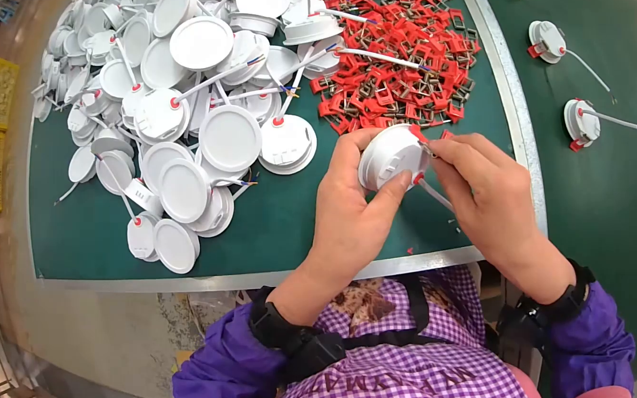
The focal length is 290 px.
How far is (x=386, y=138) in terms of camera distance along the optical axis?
233 mm

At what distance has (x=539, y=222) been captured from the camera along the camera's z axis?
0.303 metres

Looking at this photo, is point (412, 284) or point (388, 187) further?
point (412, 284)

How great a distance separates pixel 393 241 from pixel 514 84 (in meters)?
0.276

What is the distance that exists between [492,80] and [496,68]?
24 mm

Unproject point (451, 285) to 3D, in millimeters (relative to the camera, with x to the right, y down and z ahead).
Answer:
(200, 129, 396)

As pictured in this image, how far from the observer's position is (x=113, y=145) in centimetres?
36.7

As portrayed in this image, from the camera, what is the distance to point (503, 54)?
1.035 feet

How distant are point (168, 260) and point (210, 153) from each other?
0.502 feet

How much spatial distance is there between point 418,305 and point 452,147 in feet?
0.653

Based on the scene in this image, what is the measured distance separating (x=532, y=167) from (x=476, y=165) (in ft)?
0.688

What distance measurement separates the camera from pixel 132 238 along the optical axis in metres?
0.350

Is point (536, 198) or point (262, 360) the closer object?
point (262, 360)

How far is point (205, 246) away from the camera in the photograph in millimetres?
348

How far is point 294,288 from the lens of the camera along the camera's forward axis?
0.239 meters

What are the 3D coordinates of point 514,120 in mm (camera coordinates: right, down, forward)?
(253, -107, 309)

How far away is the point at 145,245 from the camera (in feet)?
1.133

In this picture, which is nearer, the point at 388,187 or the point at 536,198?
the point at 388,187

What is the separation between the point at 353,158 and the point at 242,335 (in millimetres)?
185

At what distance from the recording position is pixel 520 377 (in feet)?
0.586

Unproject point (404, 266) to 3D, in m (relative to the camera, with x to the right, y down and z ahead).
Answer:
(0.101, 0.079, 0.325)
